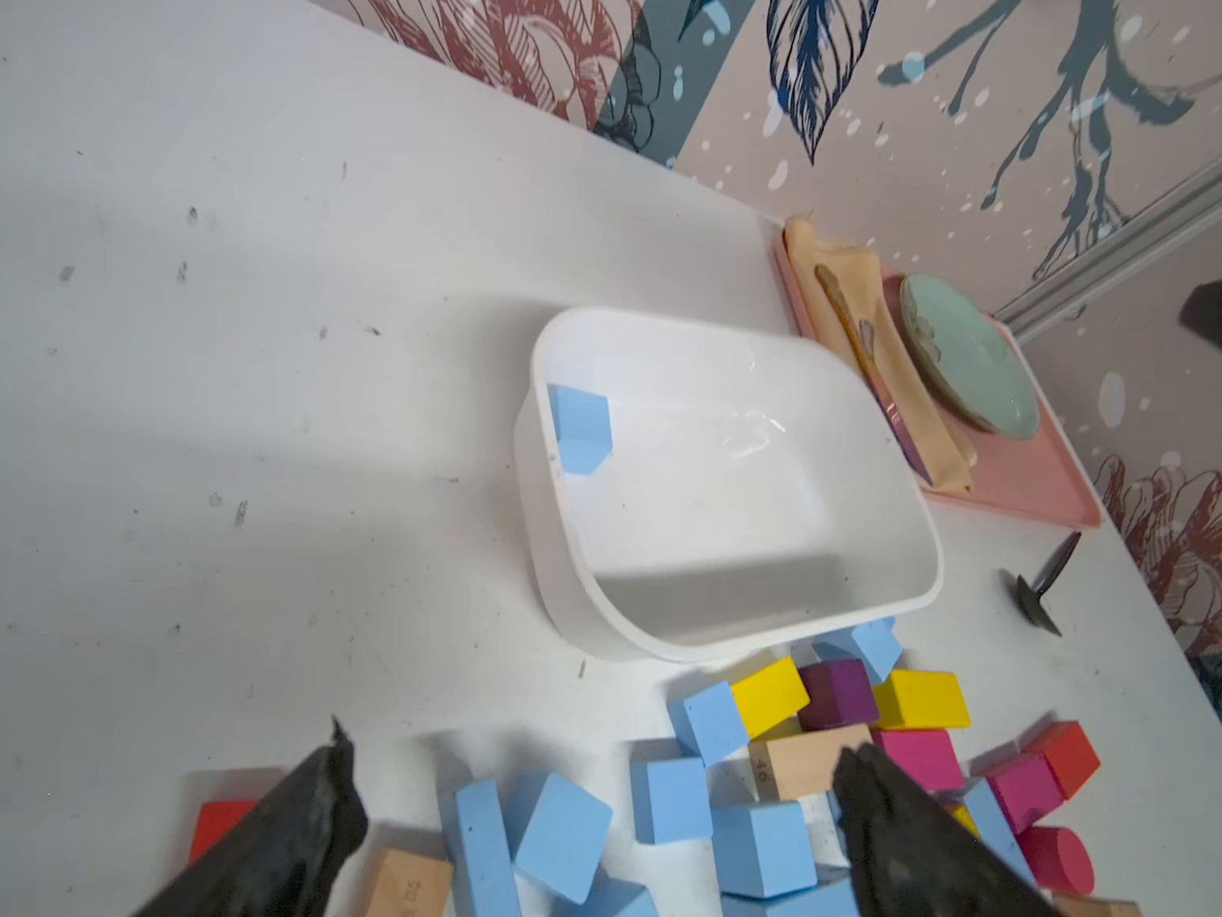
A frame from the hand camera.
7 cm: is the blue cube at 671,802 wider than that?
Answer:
No.
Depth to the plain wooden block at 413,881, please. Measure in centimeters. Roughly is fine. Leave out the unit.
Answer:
18
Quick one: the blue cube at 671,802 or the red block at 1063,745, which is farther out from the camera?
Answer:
red block
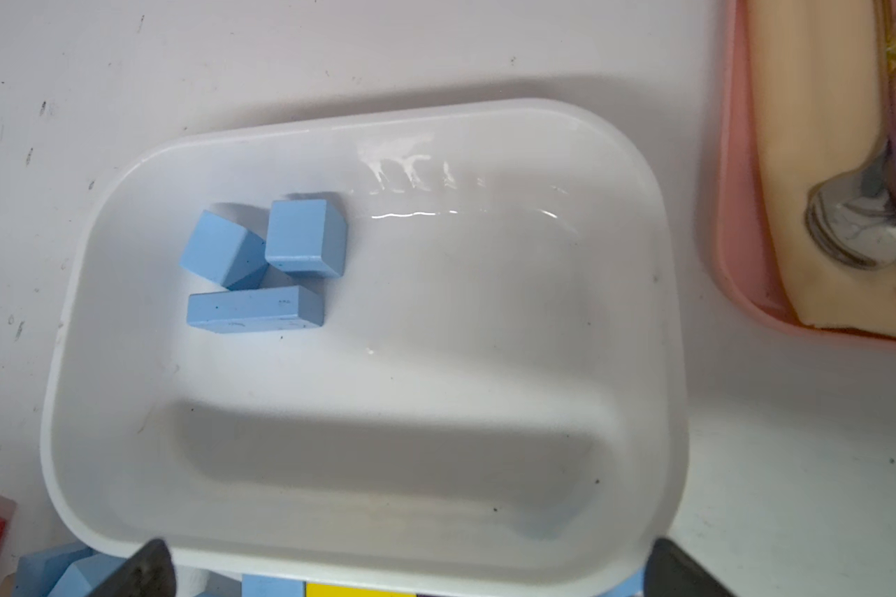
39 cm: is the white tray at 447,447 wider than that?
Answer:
No.
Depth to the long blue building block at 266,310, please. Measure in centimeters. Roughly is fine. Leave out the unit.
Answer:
22
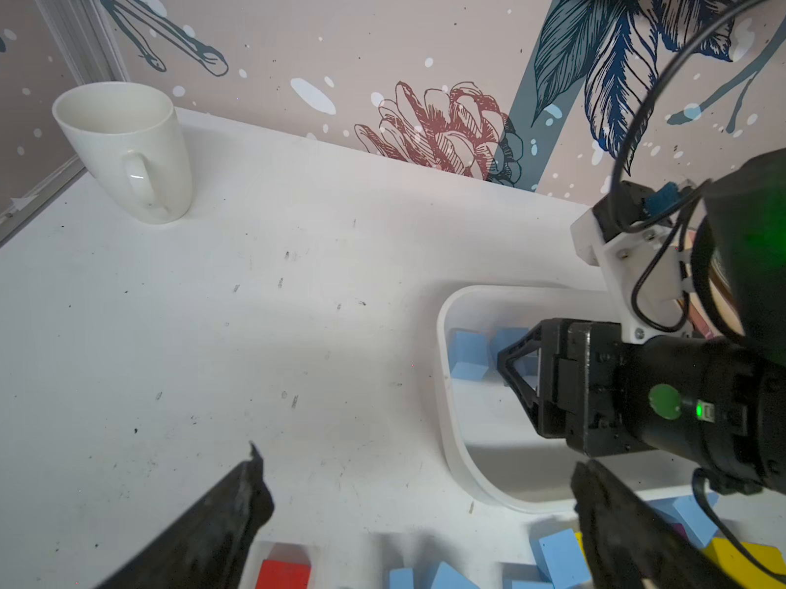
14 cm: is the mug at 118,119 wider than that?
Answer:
No.
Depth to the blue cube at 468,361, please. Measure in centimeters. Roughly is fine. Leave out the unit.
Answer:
29
